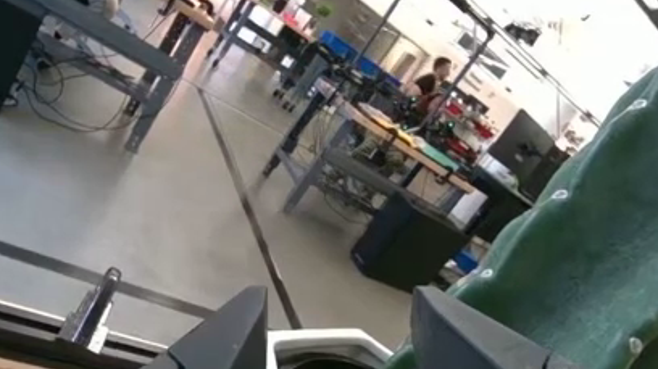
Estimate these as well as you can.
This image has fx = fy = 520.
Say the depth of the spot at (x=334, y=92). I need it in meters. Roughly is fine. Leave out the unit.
3.5
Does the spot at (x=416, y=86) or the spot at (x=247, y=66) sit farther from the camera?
spot at (x=247, y=66)
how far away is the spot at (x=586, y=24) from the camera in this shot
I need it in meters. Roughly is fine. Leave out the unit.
4.3
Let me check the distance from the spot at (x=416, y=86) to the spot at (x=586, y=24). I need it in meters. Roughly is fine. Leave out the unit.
1.5
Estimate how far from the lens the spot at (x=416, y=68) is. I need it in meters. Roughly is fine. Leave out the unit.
4.2
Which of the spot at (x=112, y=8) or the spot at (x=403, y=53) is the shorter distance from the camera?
spot at (x=112, y=8)
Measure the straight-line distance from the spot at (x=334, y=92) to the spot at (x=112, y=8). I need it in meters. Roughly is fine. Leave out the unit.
1.5
